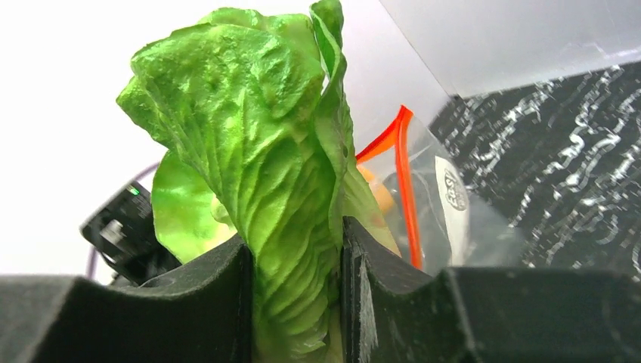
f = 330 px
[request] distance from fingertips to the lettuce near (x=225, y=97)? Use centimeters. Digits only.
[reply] 7.4
